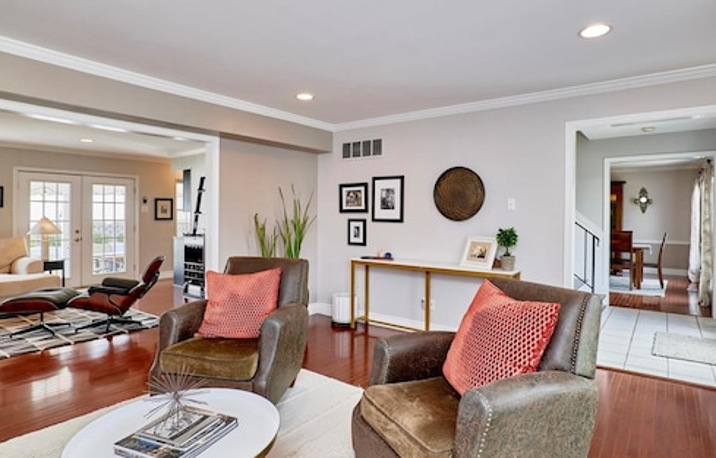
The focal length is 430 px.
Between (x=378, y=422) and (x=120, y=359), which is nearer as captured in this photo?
(x=378, y=422)

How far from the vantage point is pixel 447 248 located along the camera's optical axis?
4.46 m

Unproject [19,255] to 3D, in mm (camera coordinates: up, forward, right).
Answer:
(-352, 6037, -4669)

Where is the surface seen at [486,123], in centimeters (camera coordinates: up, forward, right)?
(103, 411, 126)

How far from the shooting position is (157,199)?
329 inches

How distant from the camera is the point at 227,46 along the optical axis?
8.99ft

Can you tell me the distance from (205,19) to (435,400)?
7.56 feet

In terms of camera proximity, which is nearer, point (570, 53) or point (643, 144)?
point (570, 53)

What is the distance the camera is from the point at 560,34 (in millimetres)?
2499

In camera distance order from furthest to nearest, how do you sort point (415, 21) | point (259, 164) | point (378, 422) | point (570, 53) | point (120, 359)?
point (259, 164)
point (120, 359)
point (570, 53)
point (415, 21)
point (378, 422)

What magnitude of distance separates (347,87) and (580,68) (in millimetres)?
1815

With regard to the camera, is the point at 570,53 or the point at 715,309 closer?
the point at 570,53

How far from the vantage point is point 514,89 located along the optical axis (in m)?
3.66

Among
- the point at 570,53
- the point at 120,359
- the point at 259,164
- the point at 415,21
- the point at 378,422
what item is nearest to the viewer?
the point at 378,422

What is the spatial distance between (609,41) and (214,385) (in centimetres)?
318

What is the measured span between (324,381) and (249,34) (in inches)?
97.0

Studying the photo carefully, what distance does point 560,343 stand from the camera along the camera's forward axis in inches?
71.4

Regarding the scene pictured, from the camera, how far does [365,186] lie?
5027 mm

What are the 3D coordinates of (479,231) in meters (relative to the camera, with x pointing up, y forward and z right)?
(-0.02, 4.23, 1.20)

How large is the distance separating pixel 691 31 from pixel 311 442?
3223 millimetres

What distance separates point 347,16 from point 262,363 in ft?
6.65

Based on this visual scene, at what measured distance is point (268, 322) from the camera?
2.59 meters

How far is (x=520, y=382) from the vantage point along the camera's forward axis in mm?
1572
